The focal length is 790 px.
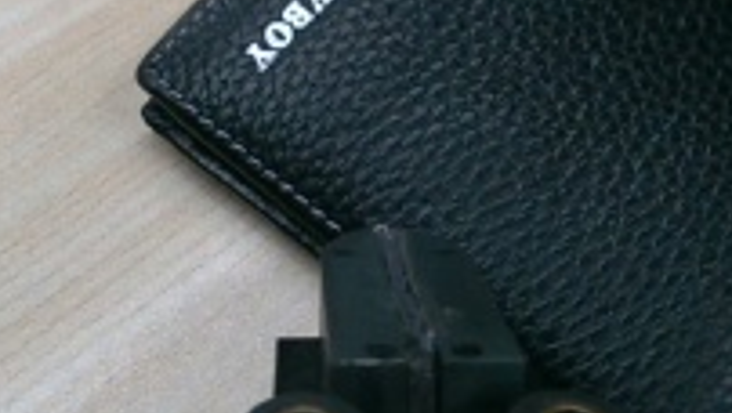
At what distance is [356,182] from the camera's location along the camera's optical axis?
118 millimetres

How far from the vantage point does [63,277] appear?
0.113 m

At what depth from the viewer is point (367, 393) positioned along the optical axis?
73mm

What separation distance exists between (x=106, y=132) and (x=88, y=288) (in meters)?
0.026

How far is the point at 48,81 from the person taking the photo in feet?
0.410

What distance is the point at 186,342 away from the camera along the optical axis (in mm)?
111

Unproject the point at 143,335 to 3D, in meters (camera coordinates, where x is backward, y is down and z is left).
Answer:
(-0.111, 0.018, 0.032)

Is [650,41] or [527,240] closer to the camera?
[527,240]

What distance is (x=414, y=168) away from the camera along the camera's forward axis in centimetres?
11.5

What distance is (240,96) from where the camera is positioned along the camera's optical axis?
0.394 ft

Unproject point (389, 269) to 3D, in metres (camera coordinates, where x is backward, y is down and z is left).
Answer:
(-0.089, 0.007, -0.003)

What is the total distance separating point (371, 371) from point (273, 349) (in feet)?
0.136

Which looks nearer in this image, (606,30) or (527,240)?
(527,240)

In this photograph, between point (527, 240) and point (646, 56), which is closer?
point (527, 240)

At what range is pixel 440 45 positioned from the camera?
12.7cm

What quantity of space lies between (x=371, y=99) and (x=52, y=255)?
54 millimetres

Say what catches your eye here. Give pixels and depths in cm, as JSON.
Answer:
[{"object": "wallet", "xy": [646, 77], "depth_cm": 13.0}]
